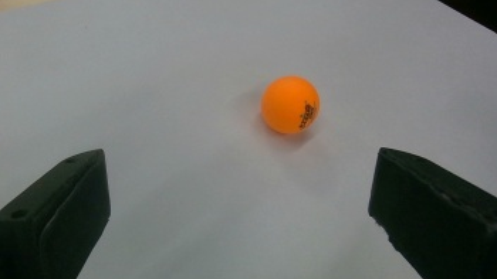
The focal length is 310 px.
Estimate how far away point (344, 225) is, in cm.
19.2
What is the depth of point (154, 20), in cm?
28.0
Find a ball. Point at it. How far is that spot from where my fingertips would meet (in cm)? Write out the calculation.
Where the fingertips would meet: at (235, 164), depth ≈ 11.4 cm
Ball: at (290, 105), depth ≈ 19.9 cm
Forward = object depth - fingertip depth = 19.9 - 11.4 = 8.5 cm
Right of the fingertips ≈ 4.3 cm
Down from the fingertips ≈ -3.3 cm
Straight-line distance = sqrt(forward^2 + right^2 + down^2) = sqrt(8.5^2 + 4.3^2 + (-3.3)^2) = 10.1 cm
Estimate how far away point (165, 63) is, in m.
0.251
